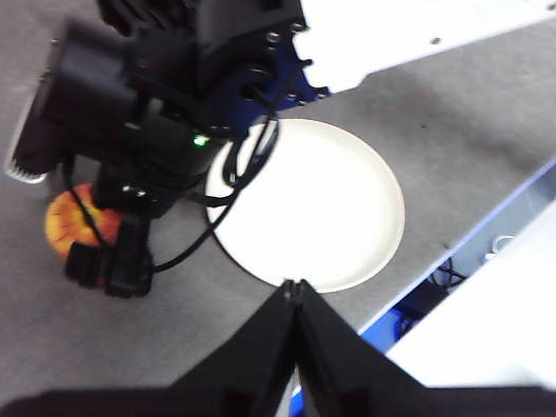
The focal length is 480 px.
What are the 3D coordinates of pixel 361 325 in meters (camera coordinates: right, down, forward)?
(0.077, 0.109, 0.442)

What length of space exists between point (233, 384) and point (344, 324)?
0.100 ft

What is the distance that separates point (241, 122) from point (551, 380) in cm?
37.4

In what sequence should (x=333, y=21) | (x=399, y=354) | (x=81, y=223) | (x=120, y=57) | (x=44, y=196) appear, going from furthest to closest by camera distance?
1. (x=44, y=196)
2. (x=399, y=354)
3. (x=81, y=223)
4. (x=120, y=57)
5. (x=333, y=21)

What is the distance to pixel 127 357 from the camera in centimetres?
40.4

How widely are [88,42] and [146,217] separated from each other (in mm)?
151

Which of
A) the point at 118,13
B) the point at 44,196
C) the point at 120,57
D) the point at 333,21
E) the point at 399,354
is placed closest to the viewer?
the point at 333,21

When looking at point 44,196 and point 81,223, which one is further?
point 44,196

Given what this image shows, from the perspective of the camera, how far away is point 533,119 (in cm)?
60.7

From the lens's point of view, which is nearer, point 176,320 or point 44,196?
point 176,320

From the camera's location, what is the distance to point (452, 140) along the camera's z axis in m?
0.572

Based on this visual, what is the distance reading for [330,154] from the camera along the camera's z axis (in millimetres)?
523

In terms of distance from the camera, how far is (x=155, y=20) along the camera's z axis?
1.662ft

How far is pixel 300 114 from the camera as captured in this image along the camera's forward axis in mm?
558

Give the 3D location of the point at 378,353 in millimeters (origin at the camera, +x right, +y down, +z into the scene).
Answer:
(19, 27, 89)

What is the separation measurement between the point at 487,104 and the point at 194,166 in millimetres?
449

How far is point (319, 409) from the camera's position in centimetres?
9.0

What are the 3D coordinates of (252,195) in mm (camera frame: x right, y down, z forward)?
(-26, -13, 485)

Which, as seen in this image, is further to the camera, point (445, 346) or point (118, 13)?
point (118, 13)

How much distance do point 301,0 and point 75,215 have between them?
0.872 feet

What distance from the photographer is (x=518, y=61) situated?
66.0 cm

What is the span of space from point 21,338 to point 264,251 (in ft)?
0.702

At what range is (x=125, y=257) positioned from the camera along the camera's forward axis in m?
0.386
